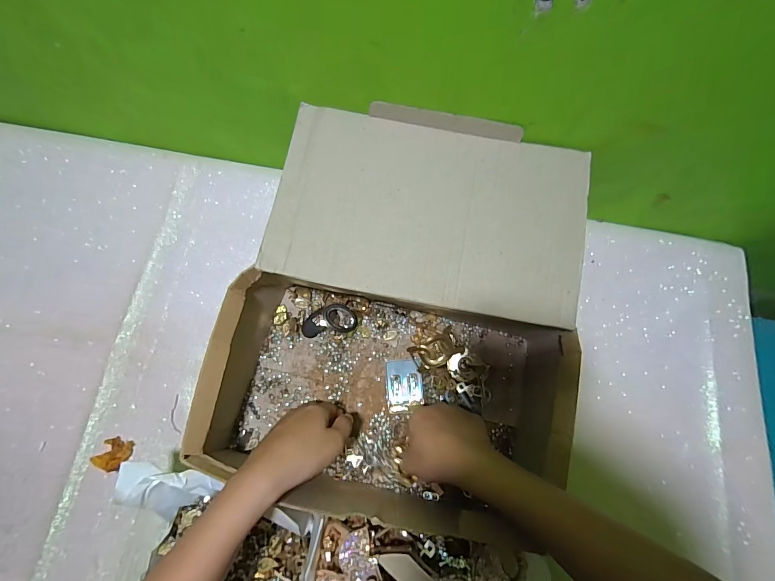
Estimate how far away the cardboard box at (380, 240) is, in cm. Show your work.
Edge pixels: (442, 113), (366, 516)
Physical size ≈ 44.3 cm
Size in pixels = sqrt((442 - 366)^2 + (516 - 113)^2) = 410 px
Focal length ≈ 370 px
Depth = focal length * physical size / size in pixels = 370 * 44.3 / 410 = 40.0 cm
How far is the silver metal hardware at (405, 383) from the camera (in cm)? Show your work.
Edge pixels: (404, 359), (404, 412)
Physical size ≈ 6.2 cm
Size in pixels = 412 - 359 = 53 px
Depth = focal length * physical size / size in pixels = 370 * 6.2 / 53 = 43.3 cm
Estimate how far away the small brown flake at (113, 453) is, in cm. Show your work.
Edge pixels: (131, 440), (104, 472)
Physical size ≈ 4.6 cm
Size in pixels = sqrt((131 - 104)^2 + (472 - 440)^2) = 42 px
Depth = focal length * physical size / size in pixels = 370 * 4.6 / 42 = 40.5 cm
